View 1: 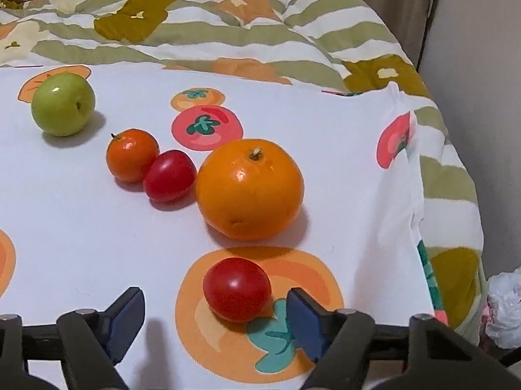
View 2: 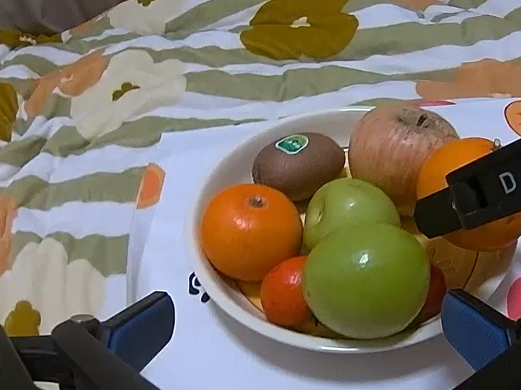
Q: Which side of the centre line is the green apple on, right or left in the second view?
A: right
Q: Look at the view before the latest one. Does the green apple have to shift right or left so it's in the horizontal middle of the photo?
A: right
